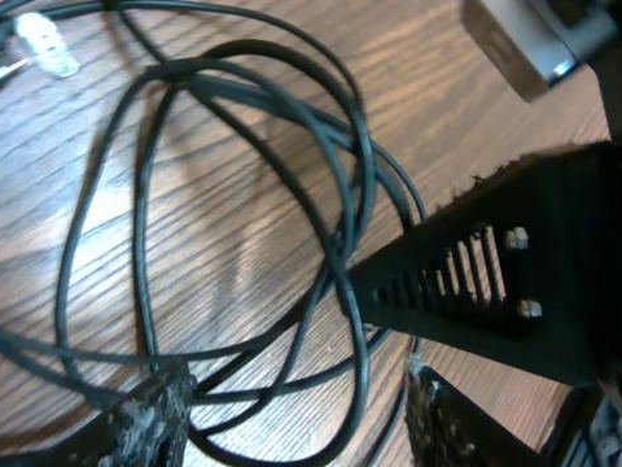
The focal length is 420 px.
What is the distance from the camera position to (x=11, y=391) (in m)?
0.149

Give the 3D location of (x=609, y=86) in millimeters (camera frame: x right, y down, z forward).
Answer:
(93, -46, 131)

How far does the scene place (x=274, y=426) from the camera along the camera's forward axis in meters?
0.213

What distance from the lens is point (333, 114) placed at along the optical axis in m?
0.238

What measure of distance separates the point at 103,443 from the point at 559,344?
11.6 cm

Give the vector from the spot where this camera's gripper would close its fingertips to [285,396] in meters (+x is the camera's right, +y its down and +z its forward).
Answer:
(-0.011, 0.050, 0.123)

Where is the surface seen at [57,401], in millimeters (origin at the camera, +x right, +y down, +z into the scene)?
(-97, 64, 158)

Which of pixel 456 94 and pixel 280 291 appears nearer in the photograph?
pixel 280 291

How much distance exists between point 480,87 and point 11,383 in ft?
1.115

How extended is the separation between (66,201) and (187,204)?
48mm

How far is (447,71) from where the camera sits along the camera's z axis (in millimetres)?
301

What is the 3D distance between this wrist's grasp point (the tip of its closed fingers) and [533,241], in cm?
7.4

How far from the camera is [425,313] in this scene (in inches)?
5.50

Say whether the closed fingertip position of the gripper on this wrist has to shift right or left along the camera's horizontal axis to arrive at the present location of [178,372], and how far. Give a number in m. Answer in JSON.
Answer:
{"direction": "left", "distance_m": 0.025}

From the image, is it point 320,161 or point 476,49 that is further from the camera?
point 476,49

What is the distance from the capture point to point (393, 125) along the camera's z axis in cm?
26.8

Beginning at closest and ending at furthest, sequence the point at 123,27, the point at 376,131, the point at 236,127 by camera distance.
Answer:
the point at 123,27 < the point at 236,127 < the point at 376,131

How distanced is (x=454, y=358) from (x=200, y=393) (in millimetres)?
189

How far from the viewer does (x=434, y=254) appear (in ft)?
0.441

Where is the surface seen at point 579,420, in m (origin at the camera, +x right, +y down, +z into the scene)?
(0.243, 0.169, 0.380)

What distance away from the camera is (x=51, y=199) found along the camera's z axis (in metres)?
0.158

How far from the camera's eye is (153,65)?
18.1cm

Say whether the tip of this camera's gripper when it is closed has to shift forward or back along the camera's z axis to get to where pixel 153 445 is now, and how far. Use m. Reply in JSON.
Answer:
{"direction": "back", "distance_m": 0.021}

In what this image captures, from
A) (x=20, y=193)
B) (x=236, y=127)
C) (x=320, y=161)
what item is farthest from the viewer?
(x=320, y=161)

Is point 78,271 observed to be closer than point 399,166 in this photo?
Yes

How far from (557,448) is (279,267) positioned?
331 millimetres

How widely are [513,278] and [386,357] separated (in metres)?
0.153
